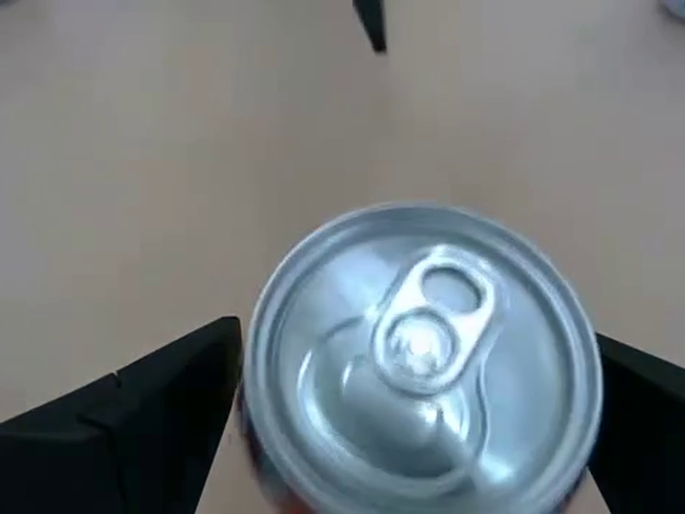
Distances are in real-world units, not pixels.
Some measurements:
How far is point (219, 311) away from point (234, 133)? Reply in plain English.
Best guess: 11.6 centimetres.

Give me the range from the camera to point (234, 133). Reply in plain English.
I'd estimate 27.6 centimetres.

Which is at less depth: point (515, 413) or point (174, 250)? Reply in plain English.
Should be point (515, 413).

Tell which is farther away: point (487, 261) or point (219, 311). Reply in plain English.
The farther one is point (219, 311).

Is distance camera to point (39, 249) smaller than 40 centimetres?
yep

Find the depth of point (514, 162). Reply in plain English.
Close to 25.8 centimetres.

